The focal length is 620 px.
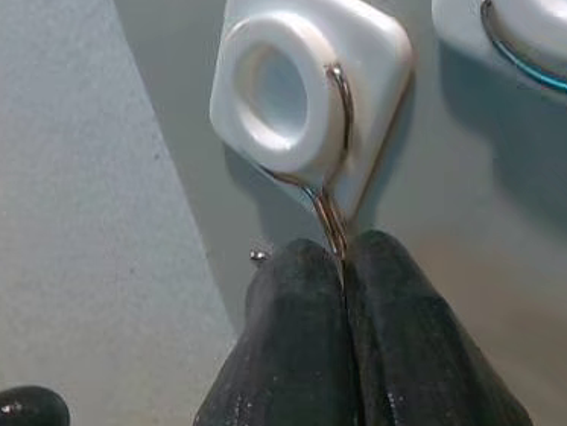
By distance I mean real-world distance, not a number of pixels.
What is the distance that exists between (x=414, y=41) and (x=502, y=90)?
1.7cm

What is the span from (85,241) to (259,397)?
0.16m

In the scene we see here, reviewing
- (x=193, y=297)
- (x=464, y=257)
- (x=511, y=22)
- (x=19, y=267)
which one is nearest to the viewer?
(x=511, y=22)

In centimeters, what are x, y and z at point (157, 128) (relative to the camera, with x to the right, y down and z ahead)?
(-3.2, -2.1, 15.7)

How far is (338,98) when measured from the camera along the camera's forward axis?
0.10 meters

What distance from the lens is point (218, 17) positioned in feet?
0.41

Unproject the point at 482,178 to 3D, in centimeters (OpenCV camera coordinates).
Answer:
(3.0, -0.5, 9.3)

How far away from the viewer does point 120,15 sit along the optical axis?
0.16m

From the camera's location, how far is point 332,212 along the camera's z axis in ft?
0.38

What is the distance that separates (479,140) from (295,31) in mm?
36

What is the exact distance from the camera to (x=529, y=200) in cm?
8.8

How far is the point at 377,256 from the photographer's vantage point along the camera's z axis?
89mm

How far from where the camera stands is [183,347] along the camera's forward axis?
0.18 metres

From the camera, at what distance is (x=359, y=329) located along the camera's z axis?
76mm

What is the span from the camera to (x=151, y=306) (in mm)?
184

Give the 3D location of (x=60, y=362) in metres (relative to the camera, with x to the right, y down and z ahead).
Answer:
(-0.090, 0.060, 0.250)

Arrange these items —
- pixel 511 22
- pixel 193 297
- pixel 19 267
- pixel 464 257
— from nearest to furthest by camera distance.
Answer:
pixel 511 22
pixel 464 257
pixel 193 297
pixel 19 267

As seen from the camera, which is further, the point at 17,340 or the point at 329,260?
the point at 17,340

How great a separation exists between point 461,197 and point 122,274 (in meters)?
0.12

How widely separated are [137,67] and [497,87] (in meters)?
0.10

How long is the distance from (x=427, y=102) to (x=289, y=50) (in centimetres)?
2.6

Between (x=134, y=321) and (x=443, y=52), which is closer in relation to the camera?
(x=443, y=52)
